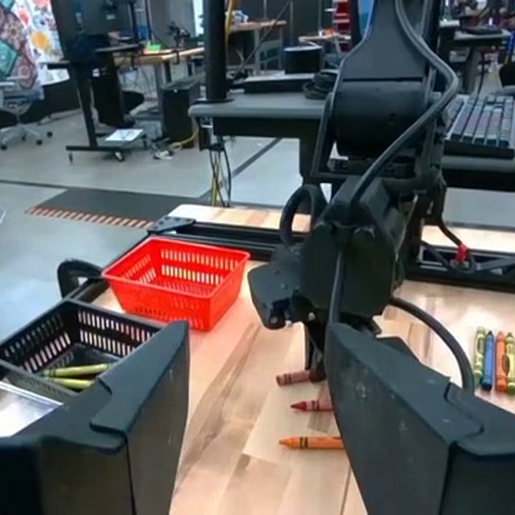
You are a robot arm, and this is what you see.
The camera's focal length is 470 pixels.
**Question:** How far does the orange crayon near (301, 442) sit to either side of the jaws? Use cm.
**Answer:** Right by 5.9 centimeters

**Question:** The gripper tips — how far from the red crayon near (316, 405)? Use cm.
**Answer:** 33.9 centimeters

